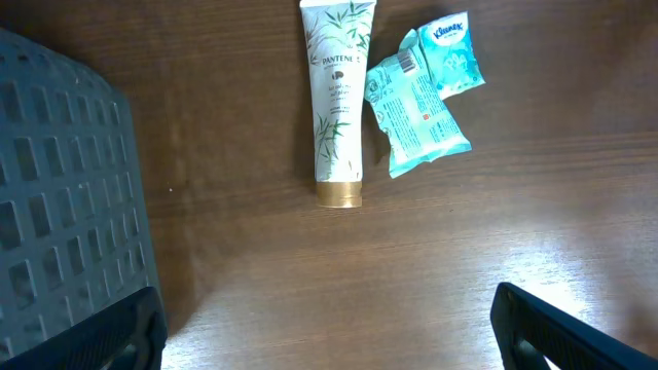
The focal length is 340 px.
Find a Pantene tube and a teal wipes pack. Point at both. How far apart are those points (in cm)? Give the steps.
Pantene tube: pixel (336, 19), depth ≈ 32.7 cm
Teal wipes pack: pixel (416, 122), depth ≈ 32.7 cm
Gap in the image plane ≈ 12.9 cm
Depth gap = 32.7 - 32.7 = 0.0 cm
Total distance = √(gap in the image plane² + depth gap²) = √(12.9² + 0.0²) = 12.9 cm
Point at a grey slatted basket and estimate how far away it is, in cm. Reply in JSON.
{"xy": [76, 250], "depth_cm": 24.2}
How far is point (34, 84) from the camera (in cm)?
21.8
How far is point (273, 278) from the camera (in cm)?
39.4
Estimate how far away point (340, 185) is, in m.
0.32
